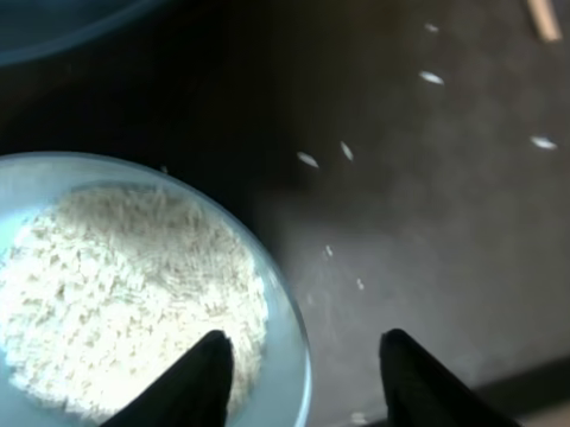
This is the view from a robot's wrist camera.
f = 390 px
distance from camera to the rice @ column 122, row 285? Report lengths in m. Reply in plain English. In camera coordinates, the rice @ column 122, row 285 has a depth of 0.134 m.
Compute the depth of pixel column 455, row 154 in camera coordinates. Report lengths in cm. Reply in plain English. The camera is separated from pixel column 455, row 154 by 13.9 cm.
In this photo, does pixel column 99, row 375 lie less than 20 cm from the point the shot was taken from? Yes
